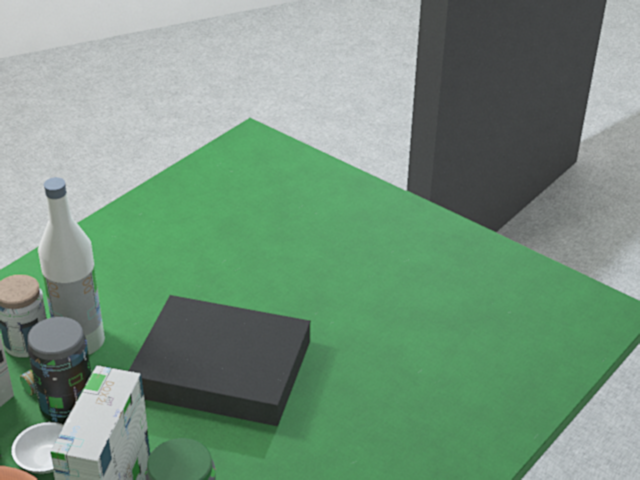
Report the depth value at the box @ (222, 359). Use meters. Approximately 1.68 m.
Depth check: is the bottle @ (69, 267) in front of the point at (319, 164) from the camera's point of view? yes
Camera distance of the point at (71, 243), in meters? It's 1.63 m away.
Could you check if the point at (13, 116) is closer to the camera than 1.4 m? no
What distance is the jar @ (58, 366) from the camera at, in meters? It's roughly 1.56 m from the lens.
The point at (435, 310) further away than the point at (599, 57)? no
